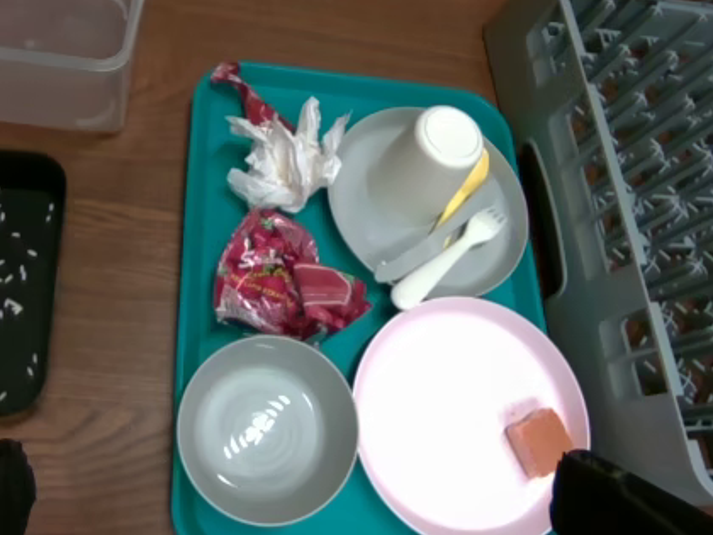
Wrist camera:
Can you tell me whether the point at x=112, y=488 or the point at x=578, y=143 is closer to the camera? The point at x=112, y=488 sits closer.
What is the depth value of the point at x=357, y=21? Somewhere near 57cm.
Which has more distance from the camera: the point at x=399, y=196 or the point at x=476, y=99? the point at x=476, y=99
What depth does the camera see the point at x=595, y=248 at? That's 47cm.
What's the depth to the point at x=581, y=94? The depth is 48cm.
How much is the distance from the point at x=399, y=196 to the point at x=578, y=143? Around 16cm.
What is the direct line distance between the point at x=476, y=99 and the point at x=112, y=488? Approximately 46cm.
